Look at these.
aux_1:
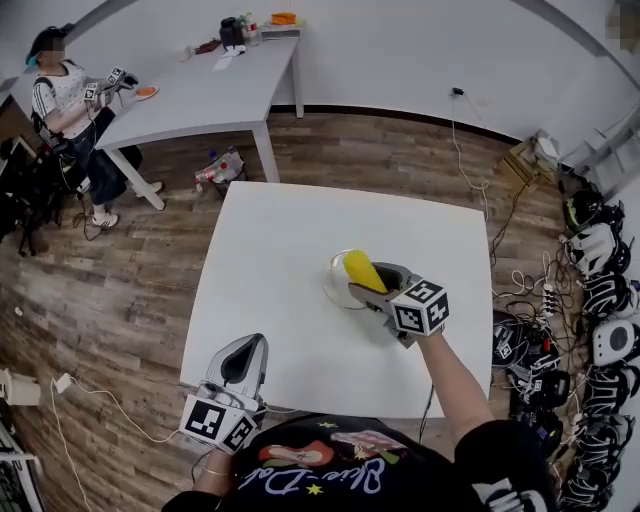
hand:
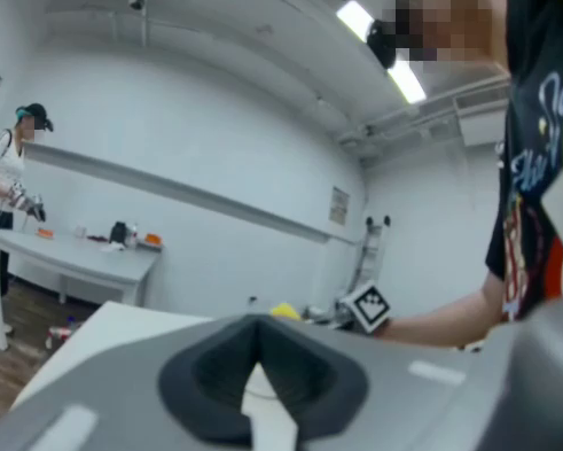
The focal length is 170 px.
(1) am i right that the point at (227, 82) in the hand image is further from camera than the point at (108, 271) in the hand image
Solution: yep
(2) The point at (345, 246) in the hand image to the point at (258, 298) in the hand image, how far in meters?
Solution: roughly 1.75 m
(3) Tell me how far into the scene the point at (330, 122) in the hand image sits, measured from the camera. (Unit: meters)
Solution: roughly 2.48 m
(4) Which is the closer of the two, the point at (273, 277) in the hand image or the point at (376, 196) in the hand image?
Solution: the point at (273, 277) in the hand image
